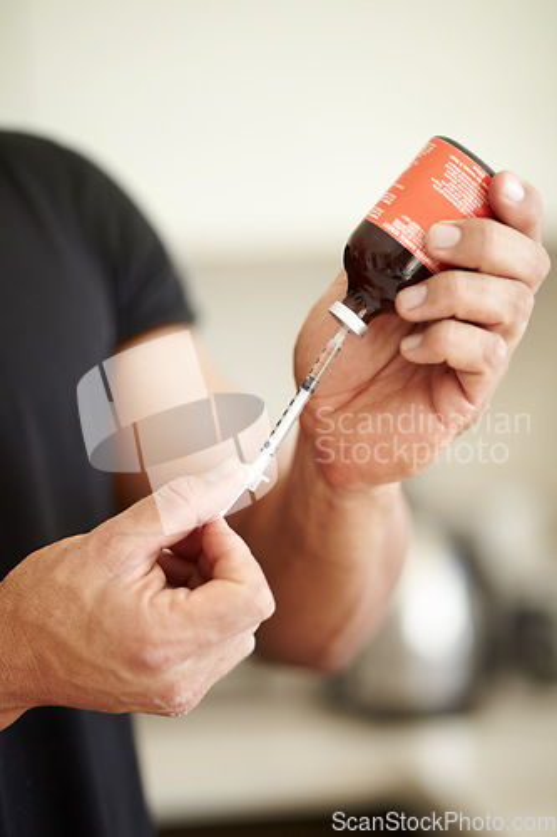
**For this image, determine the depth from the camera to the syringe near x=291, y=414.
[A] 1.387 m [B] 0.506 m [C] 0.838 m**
B

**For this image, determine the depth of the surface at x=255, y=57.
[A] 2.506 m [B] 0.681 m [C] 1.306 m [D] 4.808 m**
B

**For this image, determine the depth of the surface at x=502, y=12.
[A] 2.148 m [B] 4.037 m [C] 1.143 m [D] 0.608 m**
D

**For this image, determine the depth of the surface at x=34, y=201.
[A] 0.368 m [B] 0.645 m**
B

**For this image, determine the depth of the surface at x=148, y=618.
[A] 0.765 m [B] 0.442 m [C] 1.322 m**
B

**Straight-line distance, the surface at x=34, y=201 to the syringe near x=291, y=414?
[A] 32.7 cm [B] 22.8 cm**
B

